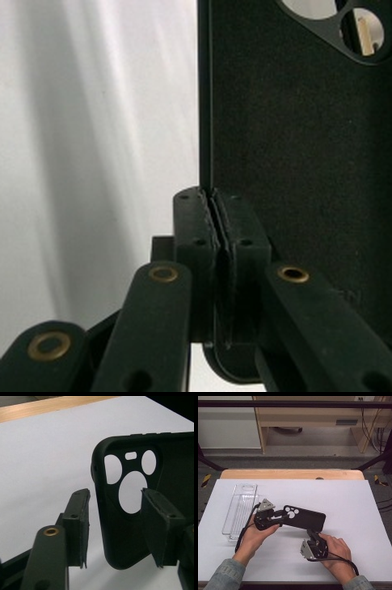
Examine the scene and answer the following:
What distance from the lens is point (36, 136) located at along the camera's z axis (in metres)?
0.128

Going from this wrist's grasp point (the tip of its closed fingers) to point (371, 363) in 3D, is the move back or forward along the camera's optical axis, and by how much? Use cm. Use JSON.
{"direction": "back", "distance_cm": 6.2}

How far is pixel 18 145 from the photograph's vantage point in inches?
4.76

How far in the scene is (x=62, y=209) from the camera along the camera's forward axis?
133 millimetres

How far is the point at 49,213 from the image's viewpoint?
12.7 centimetres

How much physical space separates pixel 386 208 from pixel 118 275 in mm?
130

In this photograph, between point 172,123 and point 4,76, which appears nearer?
point 4,76

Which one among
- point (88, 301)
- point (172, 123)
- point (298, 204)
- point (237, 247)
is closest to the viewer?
point (237, 247)

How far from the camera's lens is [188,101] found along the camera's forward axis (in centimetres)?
23.9

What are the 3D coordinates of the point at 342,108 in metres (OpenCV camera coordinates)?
(0.068, -0.041, 0.168)

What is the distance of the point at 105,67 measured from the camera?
169 millimetres

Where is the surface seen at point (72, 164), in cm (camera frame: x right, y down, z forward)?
(-5.0, -1.3, 14.1)

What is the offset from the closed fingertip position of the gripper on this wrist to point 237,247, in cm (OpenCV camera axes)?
(0.6, 0.3, -3.4)

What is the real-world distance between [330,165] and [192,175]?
0.088m

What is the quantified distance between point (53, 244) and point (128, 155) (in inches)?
2.48

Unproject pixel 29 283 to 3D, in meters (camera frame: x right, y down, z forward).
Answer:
(-0.056, 0.029, 0.116)

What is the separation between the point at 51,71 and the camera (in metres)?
0.140

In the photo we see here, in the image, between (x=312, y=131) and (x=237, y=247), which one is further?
(x=312, y=131)

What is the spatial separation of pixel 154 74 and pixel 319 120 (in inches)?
3.90

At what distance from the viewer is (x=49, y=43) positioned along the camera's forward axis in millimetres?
141

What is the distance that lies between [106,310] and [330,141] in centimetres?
12.4

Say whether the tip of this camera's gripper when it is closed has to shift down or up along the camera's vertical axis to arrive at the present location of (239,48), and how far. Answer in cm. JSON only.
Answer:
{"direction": "up", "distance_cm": 7.0}

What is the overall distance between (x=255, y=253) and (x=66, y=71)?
0.116 metres

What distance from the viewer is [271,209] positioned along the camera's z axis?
154mm

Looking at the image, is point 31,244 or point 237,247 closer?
point 237,247

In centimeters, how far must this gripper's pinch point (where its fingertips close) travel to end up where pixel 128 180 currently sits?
6.9

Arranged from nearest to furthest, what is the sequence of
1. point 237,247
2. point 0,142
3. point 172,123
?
1. point 237,247
2. point 0,142
3. point 172,123
